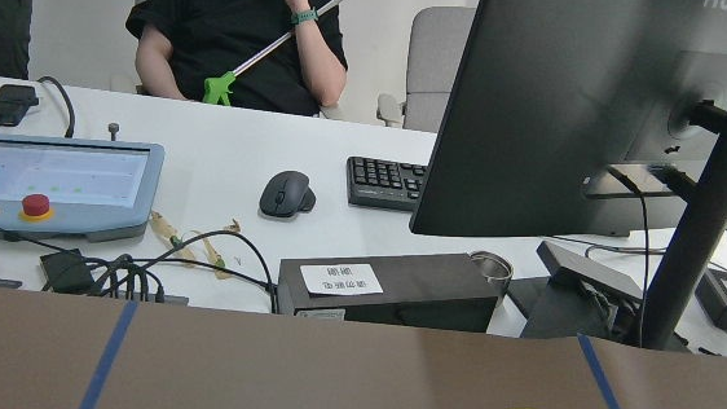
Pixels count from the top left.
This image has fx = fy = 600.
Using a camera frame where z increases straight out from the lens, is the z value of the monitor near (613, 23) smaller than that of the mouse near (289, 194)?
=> Yes.
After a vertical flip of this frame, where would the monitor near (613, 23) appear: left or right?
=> Right.
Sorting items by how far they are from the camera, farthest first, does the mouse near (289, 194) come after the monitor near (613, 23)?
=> No.
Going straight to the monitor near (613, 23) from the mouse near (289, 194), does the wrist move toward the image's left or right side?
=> Right.
